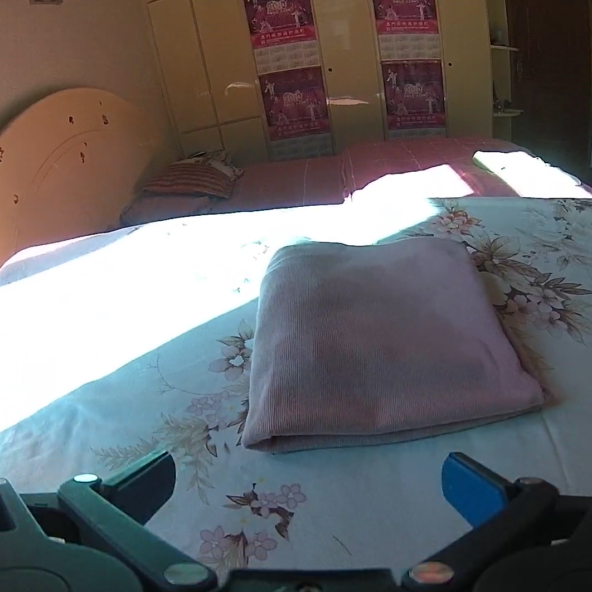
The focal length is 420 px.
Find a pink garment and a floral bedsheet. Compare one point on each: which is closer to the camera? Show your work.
Pink garment: at (377, 344), depth: about 35.0 cm
Floral bedsheet: at (102, 352), depth: about 45.5 cm
Comparison: 35.0 < 45.5
Closer: pink garment
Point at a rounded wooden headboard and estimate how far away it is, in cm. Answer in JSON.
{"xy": [58, 176], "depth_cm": 116.5}
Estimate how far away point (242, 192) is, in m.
1.76
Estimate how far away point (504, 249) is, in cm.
50.7
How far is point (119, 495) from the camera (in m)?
0.10
